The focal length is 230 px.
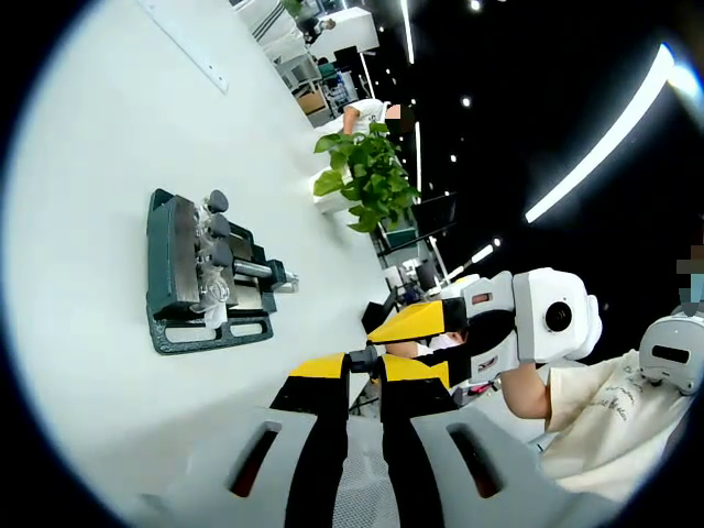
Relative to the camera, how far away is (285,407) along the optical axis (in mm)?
61

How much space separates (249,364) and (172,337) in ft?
0.310

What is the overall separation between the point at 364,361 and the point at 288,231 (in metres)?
0.340

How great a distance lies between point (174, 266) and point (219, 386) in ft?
0.355

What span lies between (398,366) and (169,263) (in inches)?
5.91

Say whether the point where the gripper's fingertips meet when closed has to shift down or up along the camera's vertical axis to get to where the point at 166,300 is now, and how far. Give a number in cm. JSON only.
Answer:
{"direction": "up", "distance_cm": 3.0}

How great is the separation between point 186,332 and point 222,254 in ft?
0.241

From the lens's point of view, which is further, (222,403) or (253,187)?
(253,187)

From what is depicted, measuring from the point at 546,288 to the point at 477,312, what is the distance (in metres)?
0.063

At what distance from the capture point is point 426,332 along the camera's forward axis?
5.25 inches

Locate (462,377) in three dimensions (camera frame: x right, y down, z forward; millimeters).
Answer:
(72, 86, 135)

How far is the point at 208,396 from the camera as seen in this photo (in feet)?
0.422

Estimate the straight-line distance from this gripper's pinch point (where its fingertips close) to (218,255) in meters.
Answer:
0.121

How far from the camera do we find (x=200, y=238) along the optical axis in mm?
139

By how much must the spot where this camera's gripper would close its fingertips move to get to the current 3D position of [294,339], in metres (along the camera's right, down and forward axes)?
(-0.098, 0.059, 0.188)

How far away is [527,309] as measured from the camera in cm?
14.7

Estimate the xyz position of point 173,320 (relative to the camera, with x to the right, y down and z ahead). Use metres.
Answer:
(-0.136, 0.046, 0.121)

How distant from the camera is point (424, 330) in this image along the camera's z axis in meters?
0.133

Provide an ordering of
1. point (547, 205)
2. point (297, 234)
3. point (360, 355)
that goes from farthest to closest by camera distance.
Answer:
1. point (547, 205)
2. point (297, 234)
3. point (360, 355)

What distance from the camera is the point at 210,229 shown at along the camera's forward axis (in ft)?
0.465

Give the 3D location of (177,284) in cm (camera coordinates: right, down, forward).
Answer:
(-11.7, 1.8, 11.2)

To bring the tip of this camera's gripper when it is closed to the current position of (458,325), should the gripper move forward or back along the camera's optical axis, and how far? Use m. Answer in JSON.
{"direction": "forward", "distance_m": 0.028}

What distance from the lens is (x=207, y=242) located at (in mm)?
139

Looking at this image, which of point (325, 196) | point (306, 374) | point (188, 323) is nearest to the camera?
point (306, 374)

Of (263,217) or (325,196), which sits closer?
(263,217)

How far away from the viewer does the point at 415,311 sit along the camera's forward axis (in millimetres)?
136

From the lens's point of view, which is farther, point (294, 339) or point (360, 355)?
point (294, 339)
